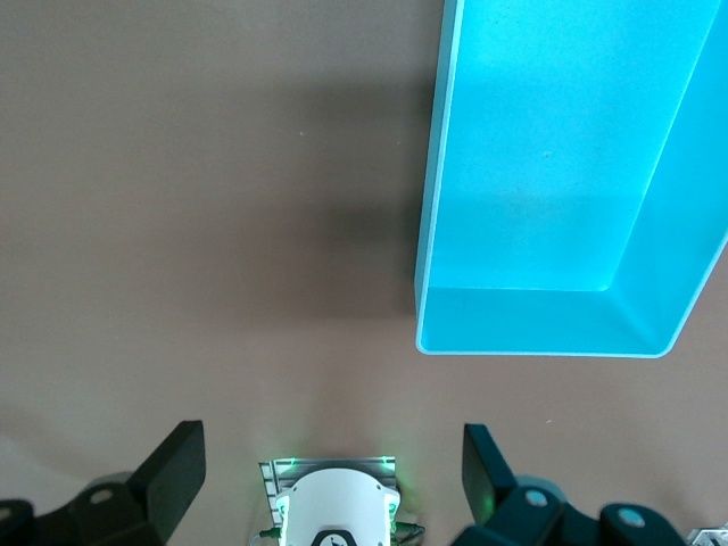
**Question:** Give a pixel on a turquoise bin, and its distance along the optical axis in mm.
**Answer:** column 569, row 183, 425 mm

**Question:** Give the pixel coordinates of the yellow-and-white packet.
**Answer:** I don't see any yellow-and-white packet in this image.

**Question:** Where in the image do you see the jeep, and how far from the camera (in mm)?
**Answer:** This photo doesn't show any jeep.

